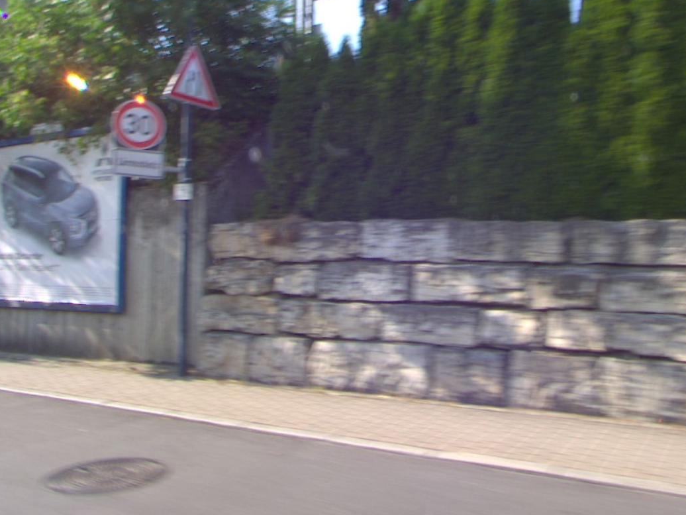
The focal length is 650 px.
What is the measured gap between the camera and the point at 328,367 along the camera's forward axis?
25.2 feet

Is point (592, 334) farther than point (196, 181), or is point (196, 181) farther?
point (196, 181)

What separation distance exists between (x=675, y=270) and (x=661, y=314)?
0.47 meters

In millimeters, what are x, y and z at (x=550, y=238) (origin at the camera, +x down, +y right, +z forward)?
(-185, 2197, 6710)

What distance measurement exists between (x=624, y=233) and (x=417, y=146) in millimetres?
2675

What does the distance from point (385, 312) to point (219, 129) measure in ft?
13.2

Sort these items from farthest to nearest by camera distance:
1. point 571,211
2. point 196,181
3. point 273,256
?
point 196,181 > point 273,256 > point 571,211

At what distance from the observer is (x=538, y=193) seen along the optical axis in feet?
23.0

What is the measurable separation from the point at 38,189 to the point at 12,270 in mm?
1439

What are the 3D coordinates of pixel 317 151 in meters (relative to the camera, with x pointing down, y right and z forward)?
(-1.34, -0.32, 8.62)

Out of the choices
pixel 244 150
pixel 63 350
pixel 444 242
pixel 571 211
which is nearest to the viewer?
pixel 571 211

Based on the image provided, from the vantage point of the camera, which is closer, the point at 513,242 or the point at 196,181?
the point at 513,242

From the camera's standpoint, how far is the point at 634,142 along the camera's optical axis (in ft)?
21.6

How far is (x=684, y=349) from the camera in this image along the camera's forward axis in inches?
227

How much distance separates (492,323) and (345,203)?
257 centimetres

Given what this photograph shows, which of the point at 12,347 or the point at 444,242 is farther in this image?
the point at 12,347

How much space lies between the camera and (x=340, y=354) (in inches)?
298

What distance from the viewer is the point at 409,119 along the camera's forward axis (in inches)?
318

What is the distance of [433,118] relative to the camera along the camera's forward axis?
7916mm

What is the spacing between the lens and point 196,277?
9293 mm

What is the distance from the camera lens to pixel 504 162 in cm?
728

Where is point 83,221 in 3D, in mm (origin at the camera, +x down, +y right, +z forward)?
(-535, -4044, 10611)

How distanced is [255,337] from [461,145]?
346 cm
